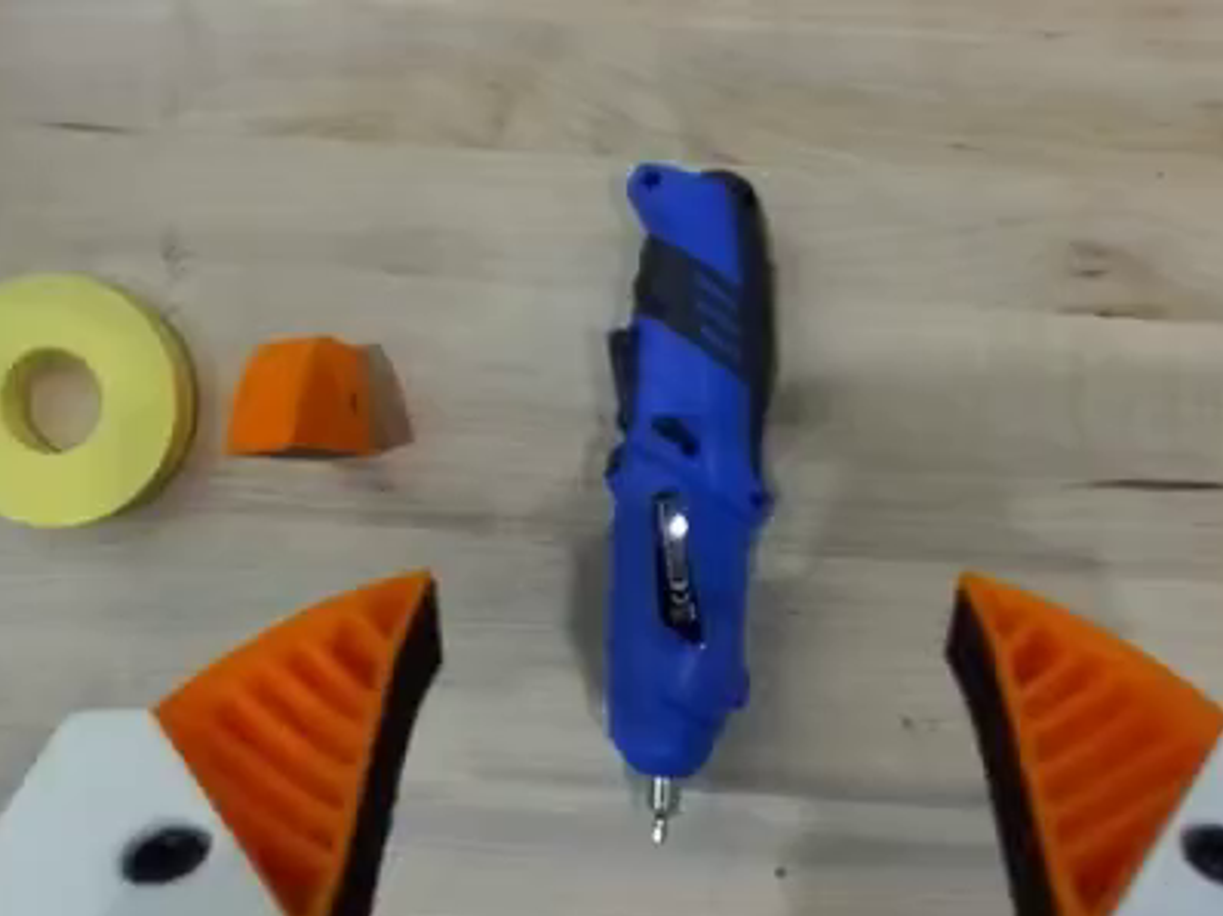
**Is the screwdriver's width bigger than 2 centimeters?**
yes

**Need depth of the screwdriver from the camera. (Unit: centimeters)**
~37.2 centimeters

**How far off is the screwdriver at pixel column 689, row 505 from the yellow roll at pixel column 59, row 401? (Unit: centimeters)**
~23.7 centimeters

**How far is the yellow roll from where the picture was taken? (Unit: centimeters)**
~41.2 centimeters

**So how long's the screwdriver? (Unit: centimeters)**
~20.5 centimeters

